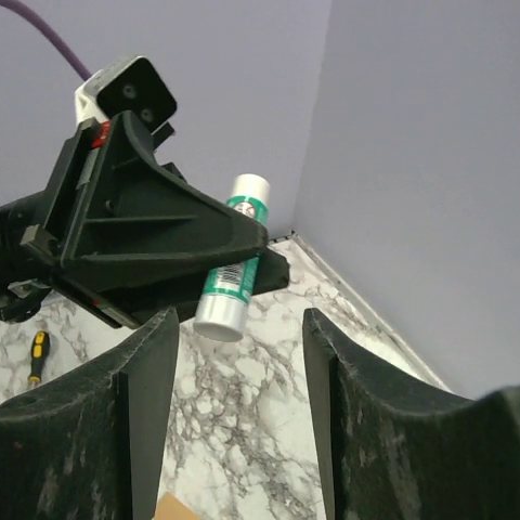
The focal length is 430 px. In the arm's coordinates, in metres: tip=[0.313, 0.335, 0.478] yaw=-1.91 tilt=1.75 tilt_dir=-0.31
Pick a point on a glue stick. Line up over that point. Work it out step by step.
Glue stick: pixel (222, 309)
Going straight down, the gripper lands at: (236, 338)
Error right in the picture: about -0.006 m
Error up in the picture: about 0.009 m
Picture right, in the arm's axes = (cos(yaw), sin(yaw)) = (cos(-1.91), sin(-1.91)) = (-0.333, -0.943)
Picture up, in the arm's axes = (-sin(yaw), cos(yaw)) = (0.943, -0.333)
Move = error right * picture right + error up * picture up = -0.006 * (-0.333, -0.943) + 0.009 * (0.943, -0.333) = (0.010, 0.003) m
New position = tip + move = (0.313, 0.335) + (0.010, 0.003) = (0.323, 0.338) m
Distance to move = sqrt(0.010^2 + 0.003^2) = 0.010 m
Already lined up (within 0.02 m)? 0.010 < 0.02, so yes
